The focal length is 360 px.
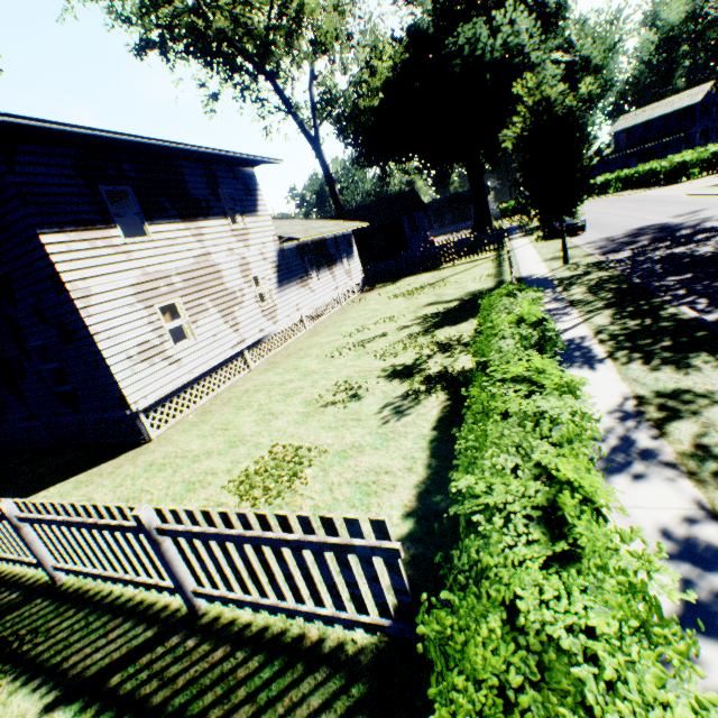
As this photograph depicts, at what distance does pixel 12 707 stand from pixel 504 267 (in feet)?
72.8

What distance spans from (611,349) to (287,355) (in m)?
11.6

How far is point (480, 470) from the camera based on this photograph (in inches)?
125

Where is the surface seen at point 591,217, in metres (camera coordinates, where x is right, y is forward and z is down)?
(19.57, 30.19, -11.93)

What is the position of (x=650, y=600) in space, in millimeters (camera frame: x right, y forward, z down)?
(1394, 1719, 1157)

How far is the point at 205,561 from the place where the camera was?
13.6 ft

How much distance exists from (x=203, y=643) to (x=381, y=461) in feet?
11.5

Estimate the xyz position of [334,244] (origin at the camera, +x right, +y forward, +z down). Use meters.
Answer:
(-1.58, 23.58, -7.55)

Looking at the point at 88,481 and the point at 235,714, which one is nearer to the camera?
the point at 235,714

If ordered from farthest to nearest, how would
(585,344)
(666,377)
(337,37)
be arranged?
(337,37) > (585,344) > (666,377)

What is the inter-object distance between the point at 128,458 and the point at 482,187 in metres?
44.4

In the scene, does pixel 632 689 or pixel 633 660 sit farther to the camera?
pixel 633 660

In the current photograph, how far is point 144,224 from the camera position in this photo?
36.9ft

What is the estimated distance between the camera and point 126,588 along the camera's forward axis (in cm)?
529

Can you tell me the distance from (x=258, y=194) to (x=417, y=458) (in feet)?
50.0

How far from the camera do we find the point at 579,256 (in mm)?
17031

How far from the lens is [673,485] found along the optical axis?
4223 millimetres

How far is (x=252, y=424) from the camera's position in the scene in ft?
31.5

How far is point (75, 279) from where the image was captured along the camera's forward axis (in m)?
9.22

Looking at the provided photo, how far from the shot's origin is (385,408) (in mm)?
8297

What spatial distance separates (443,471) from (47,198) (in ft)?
36.8

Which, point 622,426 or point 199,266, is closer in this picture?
point 622,426

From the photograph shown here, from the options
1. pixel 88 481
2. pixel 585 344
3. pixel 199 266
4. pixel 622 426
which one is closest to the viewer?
pixel 622 426
